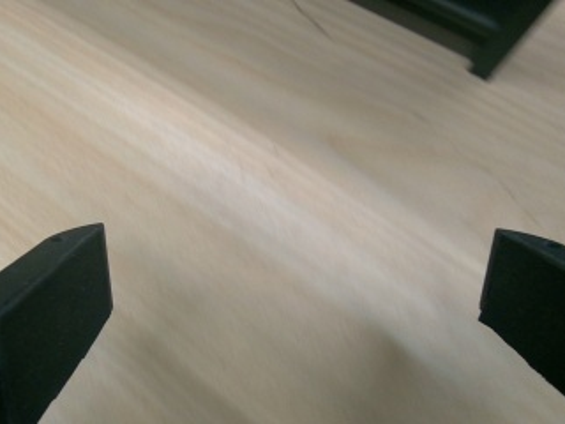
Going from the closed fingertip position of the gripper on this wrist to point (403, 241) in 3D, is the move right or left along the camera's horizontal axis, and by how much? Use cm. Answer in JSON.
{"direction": "right", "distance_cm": 5.5}

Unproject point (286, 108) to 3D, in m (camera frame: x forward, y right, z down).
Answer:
(0.209, 0.002, -0.056)

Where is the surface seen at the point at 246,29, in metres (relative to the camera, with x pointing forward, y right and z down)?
(0.234, -0.023, -0.112)

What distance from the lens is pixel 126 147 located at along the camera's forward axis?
0.599ft

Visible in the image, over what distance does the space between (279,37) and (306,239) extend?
133 millimetres

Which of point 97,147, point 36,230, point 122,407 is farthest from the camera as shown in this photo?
point 97,147

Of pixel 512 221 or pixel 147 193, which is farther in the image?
pixel 512 221

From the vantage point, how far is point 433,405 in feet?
0.502

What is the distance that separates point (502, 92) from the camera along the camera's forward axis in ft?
0.801

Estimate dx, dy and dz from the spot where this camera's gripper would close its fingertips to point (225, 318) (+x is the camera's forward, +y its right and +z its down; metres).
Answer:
(0.042, -0.025, 0.037)

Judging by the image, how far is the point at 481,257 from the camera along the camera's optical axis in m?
0.187

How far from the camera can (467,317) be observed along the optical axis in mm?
172

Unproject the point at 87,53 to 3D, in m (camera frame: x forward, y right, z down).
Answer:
(0.205, -0.108, -0.088)

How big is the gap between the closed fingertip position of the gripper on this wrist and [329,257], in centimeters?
6.6

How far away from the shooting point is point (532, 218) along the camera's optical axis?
202 mm

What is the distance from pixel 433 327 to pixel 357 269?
40 mm

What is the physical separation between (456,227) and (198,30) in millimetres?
181

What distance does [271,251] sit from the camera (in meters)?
0.171

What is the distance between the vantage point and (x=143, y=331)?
5.82 inches

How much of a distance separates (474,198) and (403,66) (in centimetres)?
9.4

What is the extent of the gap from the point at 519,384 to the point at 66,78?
0.842ft

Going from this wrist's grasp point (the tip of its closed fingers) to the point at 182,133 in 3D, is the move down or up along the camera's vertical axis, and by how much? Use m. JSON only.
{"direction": "up", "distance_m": 0.046}

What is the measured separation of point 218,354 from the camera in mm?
149

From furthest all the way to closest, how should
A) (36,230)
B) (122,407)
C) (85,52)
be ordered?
(85,52) → (36,230) → (122,407)

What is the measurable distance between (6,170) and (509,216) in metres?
0.244

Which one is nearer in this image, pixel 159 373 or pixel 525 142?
pixel 159 373

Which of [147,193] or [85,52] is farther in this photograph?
[85,52]
